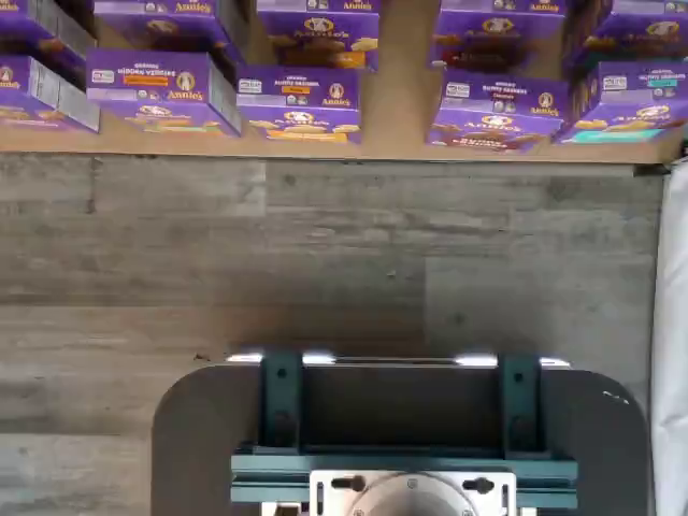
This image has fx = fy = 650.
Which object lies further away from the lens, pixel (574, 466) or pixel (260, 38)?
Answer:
Pixel (260, 38), by depth.
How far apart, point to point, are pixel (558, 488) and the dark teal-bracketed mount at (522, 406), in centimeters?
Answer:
Approximately 8.0cm.
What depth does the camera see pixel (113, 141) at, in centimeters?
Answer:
Roughly 94.3cm from the viewpoint.
